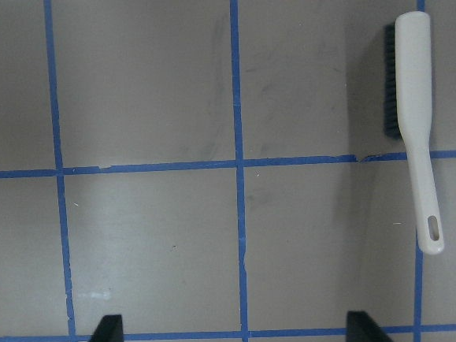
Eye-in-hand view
Depth of the brush handle at (428,224) from the viewer?
[A] 0.407 m
[B] 0.247 m
A

Is the gripper more to the left than the brush handle at (428,224) is?
[A] No
[B] Yes
B

